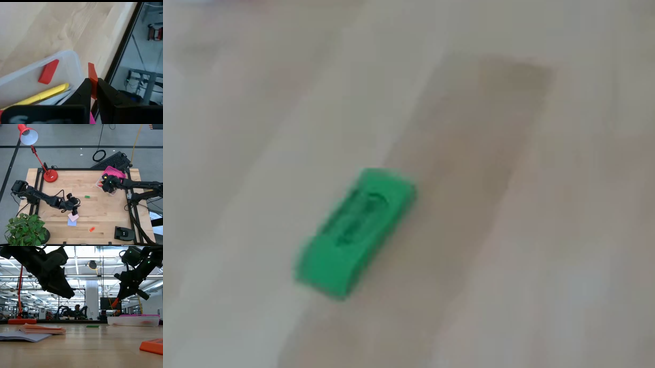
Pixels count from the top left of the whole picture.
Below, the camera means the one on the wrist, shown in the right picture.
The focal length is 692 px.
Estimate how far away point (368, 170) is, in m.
0.249
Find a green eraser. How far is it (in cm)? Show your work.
Position in the image: (355, 232)
Opposite edges: (314, 288), (395, 173)
Apparent span = √((395 − 314)² + (288 − 173)²) = 141 px
Real span ≈ 5.0 cm
Depth = focal length × real span ÷ apparent span = 692 × 5.0 ÷ 141 = 24.5 cm
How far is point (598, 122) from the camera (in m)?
0.266
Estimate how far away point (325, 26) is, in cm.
30.0
